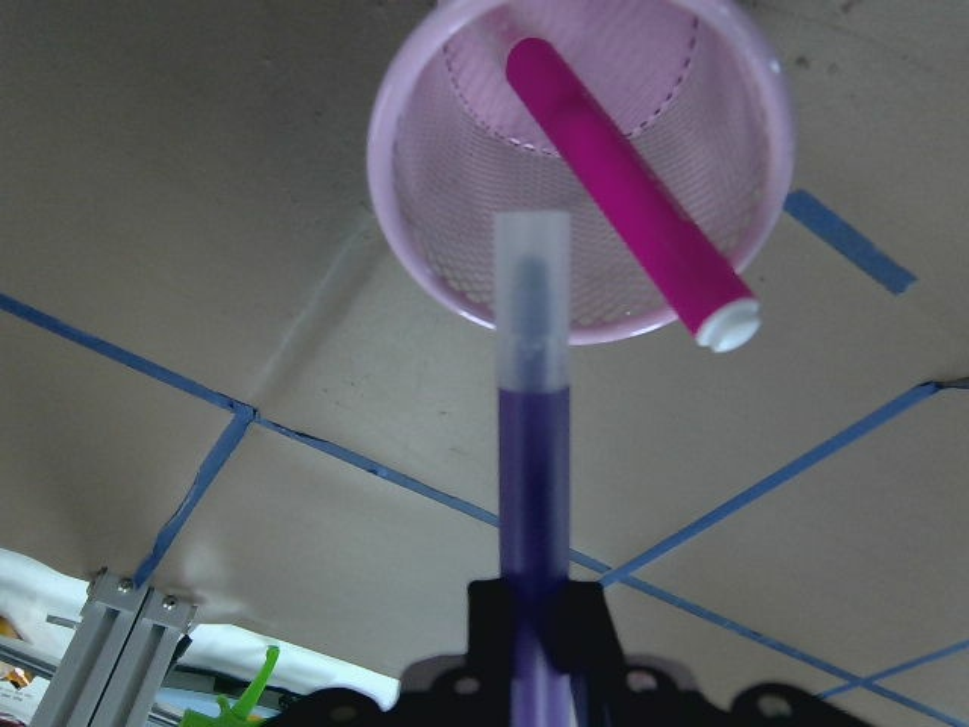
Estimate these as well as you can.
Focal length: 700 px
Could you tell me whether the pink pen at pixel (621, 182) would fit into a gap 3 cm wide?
yes

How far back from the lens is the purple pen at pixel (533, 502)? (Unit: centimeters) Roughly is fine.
14 cm

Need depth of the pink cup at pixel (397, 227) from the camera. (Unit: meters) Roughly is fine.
0.16 m

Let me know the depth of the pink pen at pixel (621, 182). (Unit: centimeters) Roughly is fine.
17 cm

